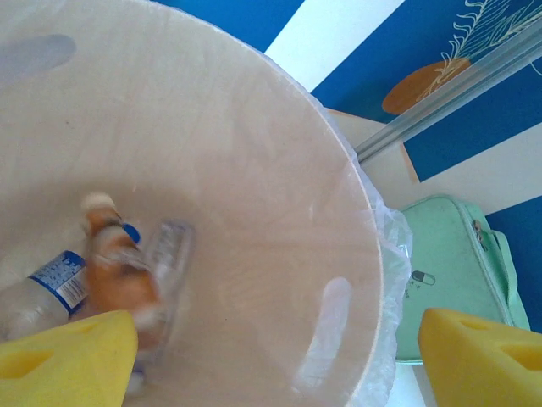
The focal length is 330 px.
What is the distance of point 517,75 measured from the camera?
0.567 metres

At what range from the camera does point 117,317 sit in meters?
0.086

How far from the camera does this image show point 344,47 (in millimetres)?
470

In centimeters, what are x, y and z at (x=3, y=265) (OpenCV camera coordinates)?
(-24.4, 5.7, 30.0)

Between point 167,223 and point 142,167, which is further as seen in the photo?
point 167,223

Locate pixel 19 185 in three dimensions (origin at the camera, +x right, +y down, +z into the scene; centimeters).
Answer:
(-17.7, -1.2, 23.1)

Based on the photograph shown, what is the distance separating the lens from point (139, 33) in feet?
0.691

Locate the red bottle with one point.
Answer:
(119, 275)

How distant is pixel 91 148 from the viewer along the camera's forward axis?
26.8 centimetres

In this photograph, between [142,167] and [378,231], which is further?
[142,167]

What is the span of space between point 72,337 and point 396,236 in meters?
0.212

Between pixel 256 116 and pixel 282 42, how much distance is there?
0.739ft

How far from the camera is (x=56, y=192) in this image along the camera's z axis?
0.273 metres

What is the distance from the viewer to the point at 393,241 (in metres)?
0.239

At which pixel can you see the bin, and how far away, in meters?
(254, 153), 0.292 meters

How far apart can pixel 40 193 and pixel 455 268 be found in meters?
0.547

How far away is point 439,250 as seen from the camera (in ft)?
1.774

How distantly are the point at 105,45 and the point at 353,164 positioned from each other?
0.188 metres
